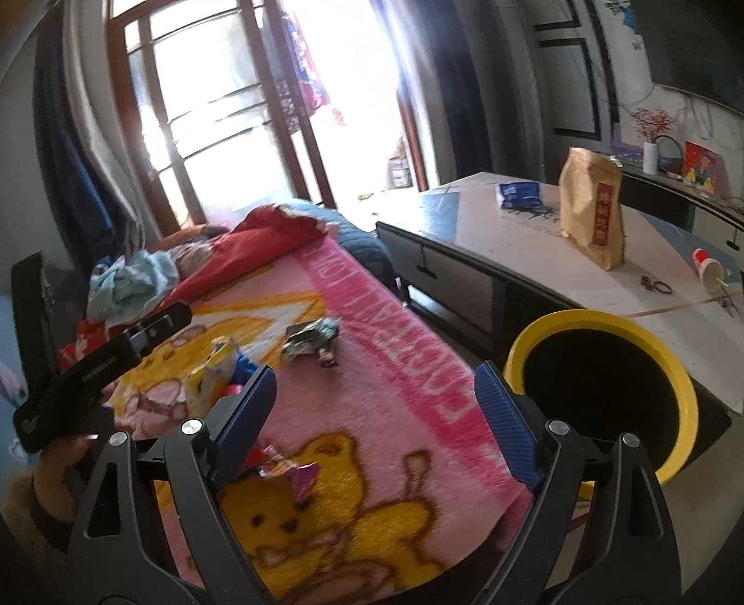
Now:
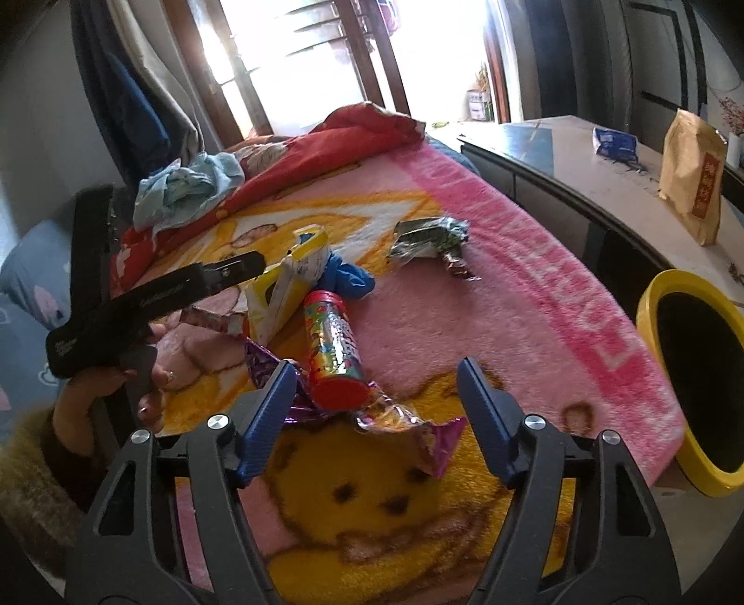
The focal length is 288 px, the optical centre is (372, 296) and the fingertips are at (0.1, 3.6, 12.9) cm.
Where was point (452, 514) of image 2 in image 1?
[325, 531]
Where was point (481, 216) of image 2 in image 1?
[356, 310]
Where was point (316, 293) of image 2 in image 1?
[231, 386]
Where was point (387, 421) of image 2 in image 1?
[279, 470]
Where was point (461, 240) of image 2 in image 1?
[329, 338]
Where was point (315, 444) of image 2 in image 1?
[236, 490]
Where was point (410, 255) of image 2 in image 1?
[294, 353]
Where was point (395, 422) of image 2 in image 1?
[283, 471]
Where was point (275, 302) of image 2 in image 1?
[203, 394]
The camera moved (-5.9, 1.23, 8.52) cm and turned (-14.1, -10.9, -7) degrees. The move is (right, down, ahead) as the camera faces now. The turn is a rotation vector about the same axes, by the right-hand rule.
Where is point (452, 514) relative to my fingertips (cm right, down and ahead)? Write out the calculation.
Match in image 1: (325, 531)
Lens distortion: too large to triangulate
Depth ≈ 11.2 cm
Right of the camera ≈ 4.1 cm
Down from the camera ≈ 11.2 cm
Offset = (right, down, depth) − fingertips = (4.1, 11.2, 11.2) − (0.1, 3.6, 12.9) = (4.0, 7.6, -1.7) cm
Between the fingers? no
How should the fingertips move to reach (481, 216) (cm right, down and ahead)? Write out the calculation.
Match in image 1: (356, 310)
Lens distortion: too large to triangulate
Depth ≈ 27.5 cm
Right of the camera ≈ 11.4 cm
Down from the camera ≈ -8.3 cm
Offset = (right, down, depth) − fingertips = (11.4, -8.3, 27.5) − (0.1, 3.6, 12.9) = (11.3, -11.9, 14.6) cm
Between the fingers? no
